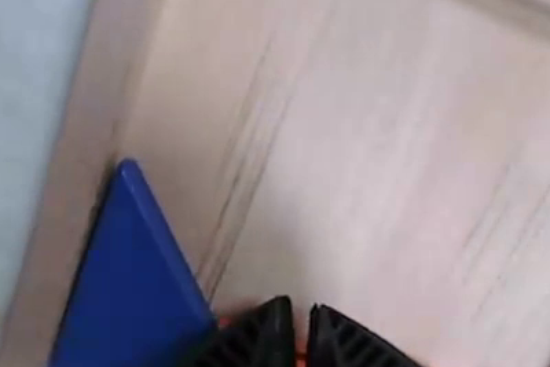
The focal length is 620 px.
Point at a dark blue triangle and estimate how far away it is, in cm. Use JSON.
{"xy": [124, 292], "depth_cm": 12.6}
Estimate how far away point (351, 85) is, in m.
0.123
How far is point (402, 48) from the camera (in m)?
0.122
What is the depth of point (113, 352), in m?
0.128
